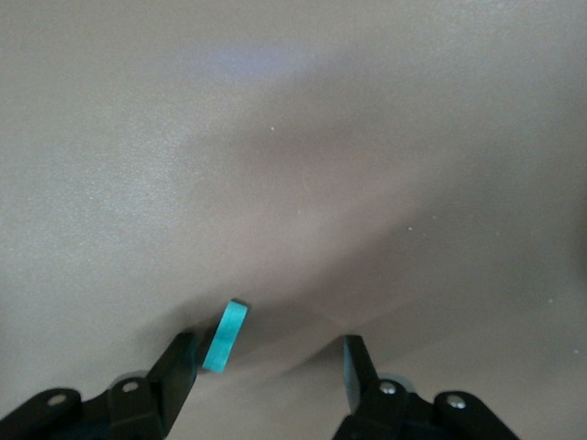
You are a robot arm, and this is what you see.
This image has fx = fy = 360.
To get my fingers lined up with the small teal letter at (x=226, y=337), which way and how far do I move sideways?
Left: 1.7cm
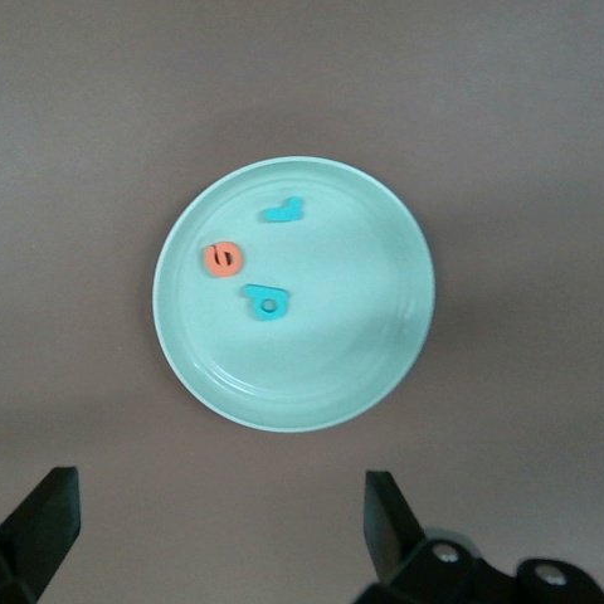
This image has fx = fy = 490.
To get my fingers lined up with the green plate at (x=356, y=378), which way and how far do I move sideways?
Right: 8.8cm
